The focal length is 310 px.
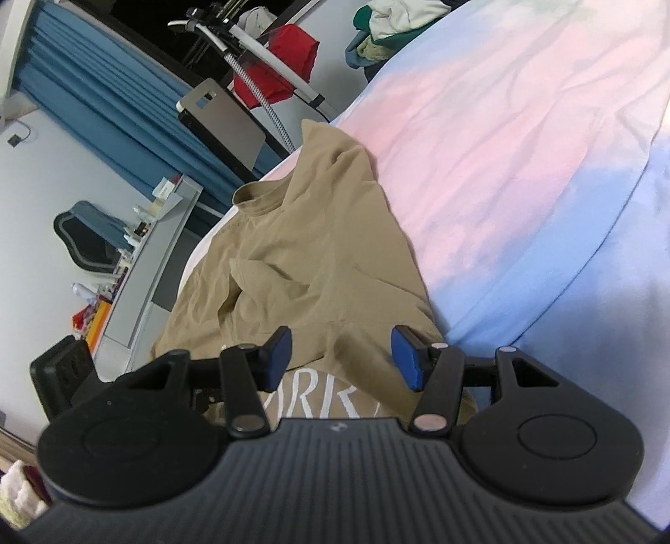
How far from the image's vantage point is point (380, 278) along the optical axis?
0.706ft

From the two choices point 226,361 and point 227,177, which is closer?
point 226,361

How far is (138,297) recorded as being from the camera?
47.26 inches

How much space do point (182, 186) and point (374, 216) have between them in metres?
1.868

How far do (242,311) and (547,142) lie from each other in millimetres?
323

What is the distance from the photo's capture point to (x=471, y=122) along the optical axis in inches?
9.51

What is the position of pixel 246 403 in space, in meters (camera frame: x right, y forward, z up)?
(-0.021, 0.061, -0.031)

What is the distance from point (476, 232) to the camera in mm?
190

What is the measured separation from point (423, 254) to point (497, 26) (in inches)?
12.98

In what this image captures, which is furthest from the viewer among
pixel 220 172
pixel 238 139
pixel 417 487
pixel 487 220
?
pixel 220 172

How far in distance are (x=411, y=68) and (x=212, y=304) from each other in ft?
1.402

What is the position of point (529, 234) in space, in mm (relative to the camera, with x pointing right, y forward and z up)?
(110, 160, 17)

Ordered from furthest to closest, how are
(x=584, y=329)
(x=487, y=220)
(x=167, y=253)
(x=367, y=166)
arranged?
1. (x=167, y=253)
2. (x=367, y=166)
3. (x=487, y=220)
4. (x=584, y=329)

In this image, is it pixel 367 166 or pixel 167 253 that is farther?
pixel 167 253

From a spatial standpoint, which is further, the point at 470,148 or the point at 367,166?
the point at 367,166

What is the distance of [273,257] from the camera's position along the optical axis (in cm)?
31.0

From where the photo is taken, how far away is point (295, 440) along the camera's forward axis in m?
0.055

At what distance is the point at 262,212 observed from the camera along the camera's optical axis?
43.2cm

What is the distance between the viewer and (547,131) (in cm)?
17.9

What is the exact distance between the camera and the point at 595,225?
12.8 cm

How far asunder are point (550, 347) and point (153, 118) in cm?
213.3

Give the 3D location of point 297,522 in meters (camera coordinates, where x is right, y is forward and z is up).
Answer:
(-0.008, 0.040, -0.045)

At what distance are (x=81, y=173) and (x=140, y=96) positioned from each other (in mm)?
714
